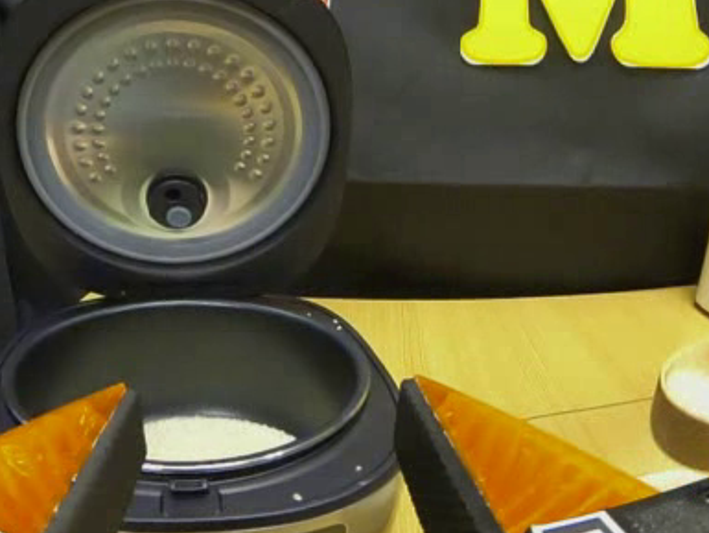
Query: Find the rice cooker and give the pixel. Format: JSON
Result: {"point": [190, 419]}
Query: Is the separation between the spot at pixel (592, 69) and the camera under 30 centimeters? Format: JSON
Result: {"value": false}
Query: distance from camera to the spot at pixel (365, 107)? (in cm) No need to be exact. Format: JSON
Result: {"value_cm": 69}
